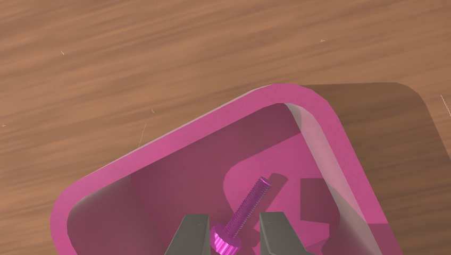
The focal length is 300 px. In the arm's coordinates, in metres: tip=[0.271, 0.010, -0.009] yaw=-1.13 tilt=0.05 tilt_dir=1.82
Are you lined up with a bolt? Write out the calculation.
Bolt: at (227, 235)
Where the gripper would land: (238, 190)
Offset right in the picture ≈ -0.006 m
Offset up in the picture ≈ -0.020 m
Picture right, in the arm's axes = (cos(yaw), sin(yaw)) = (cos(-1.13), sin(-1.13)) = (0.427, -0.904)
Picture up, in the arm's axes = (-sin(yaw), cos(yaw)) = (0.904, 0.427)
Move = offset right * picture right + offset up * picture up = -0.006 * (0.427, -0.904) + (-0.020) * (0.904, 0.427) = (-0.021, -0.003) m
Target = tip + move = (0.271, 0.010) + (-0.021, -0.003) = (0.250, 0.007) m
Distance to move = sqrt((-0.021)^2 + (-0.003)^2) = 0.021 m
Lined up (within 0.02 m)? 0.021 >= 0.02, so no
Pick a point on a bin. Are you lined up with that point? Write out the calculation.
Bin: at (224, 178)
Where the gripper would land: (238, 190)
Offset right in the picture ≈ -0.008 m
Offset up in the picture ≈ 0.008 m
Picture right, in the arm's axes = (cos(yaw), sin(yaw)) = (cos(-1.13), sin(-1.13)) = (0.427, -0.904)
Picture up, in the arm's axes = (-sin(yaw), cos(yaw)) = (0.904, 0.427)
Move = offset right * picture right + offset up * picture up = -0.008 * (0.427, -0.904) + 0.008 * (0.904, 0.427) = (0.004, 0.011) m
Target = tip + move = (0.271, 0.010) + (0.004, 0.011) = (0.275, 0.021) m
Distance to move = sqrt(0.004^2 + 0.011^2) = 0.012 m
Lined up (within 0.02 m)? 0.012 < 0.02, so yes
